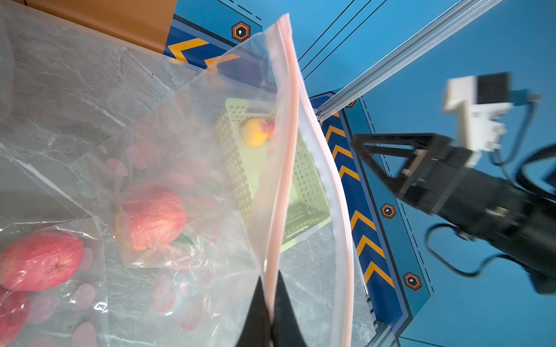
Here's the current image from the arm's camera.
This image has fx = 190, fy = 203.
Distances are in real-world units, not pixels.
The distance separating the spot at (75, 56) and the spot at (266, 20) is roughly 0.359 m.
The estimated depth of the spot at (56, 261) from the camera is 0.210 m.
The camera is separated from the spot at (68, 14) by 0.345 m.
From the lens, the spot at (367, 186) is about 0.687 m away.
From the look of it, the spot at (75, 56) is 0.323 m from the camera.
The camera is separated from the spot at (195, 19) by 0.399 m.
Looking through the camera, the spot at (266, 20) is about 0.432 m away.
